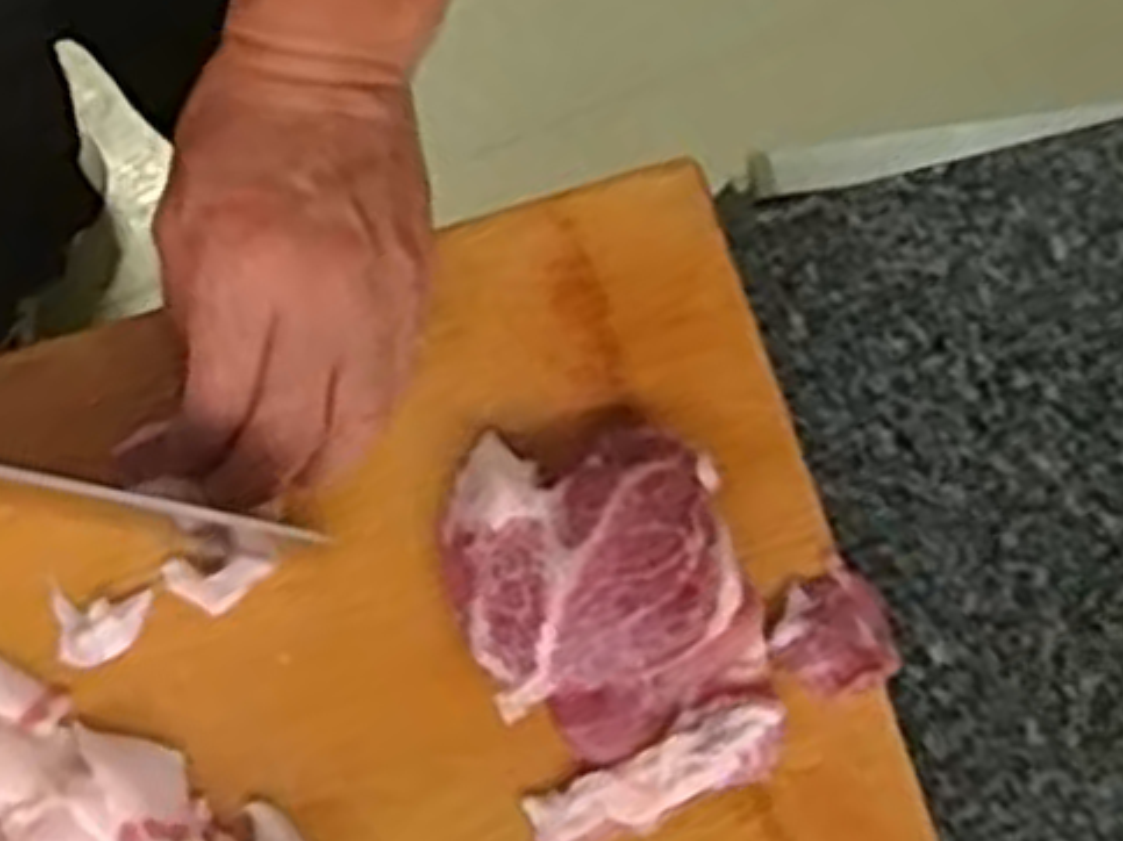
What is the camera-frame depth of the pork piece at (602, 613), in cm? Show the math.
Edge pixels: (602, 419), (602, 767)
Actual span across the view ≈ 10.3 cm
Span in the image = 767 - 419 = 348 px
Focal length ≈ 1630 px
Depth = focal length * actual span / span in the image = 1630 * 10.3 / 348 = 48.2 cm
